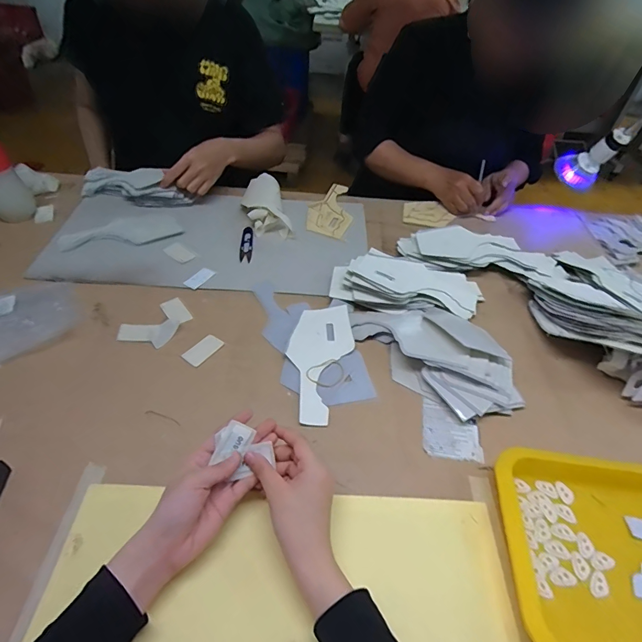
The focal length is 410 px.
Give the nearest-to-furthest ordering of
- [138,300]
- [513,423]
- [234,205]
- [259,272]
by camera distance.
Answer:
[513,423]
[138,300]
[259,272]
[234,205]

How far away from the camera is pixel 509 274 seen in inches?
28.51

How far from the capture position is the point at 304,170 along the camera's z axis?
2346 mm

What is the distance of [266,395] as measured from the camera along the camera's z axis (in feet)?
1.766

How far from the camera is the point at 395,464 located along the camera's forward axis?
0.488 metres

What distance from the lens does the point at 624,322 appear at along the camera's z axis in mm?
559

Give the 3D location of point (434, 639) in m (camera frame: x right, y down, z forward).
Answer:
(0.103, 0.287, 0.370)

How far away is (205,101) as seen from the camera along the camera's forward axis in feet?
2.829

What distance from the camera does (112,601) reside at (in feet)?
1.154

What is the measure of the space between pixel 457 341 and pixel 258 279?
33.4cm

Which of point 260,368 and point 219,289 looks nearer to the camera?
point 260,368

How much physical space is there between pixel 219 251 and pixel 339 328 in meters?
0.267

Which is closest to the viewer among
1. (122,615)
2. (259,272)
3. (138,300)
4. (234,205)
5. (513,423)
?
(122,615)

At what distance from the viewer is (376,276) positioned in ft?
2.169

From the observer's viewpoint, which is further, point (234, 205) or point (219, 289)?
point (234, 205)

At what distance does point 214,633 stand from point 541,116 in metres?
1.111

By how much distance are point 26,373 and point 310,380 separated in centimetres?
36.4

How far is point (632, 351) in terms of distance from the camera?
0.550 meters

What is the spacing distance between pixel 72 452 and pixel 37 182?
0.596m

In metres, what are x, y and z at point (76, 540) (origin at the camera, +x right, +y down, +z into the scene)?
(-0.244, 0.219, 0.410)

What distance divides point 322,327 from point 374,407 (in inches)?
5.76

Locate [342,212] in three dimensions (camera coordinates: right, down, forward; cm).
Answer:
(4.4, -22.0, 83.4)

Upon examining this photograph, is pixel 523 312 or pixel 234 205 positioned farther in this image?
pixel 234 205
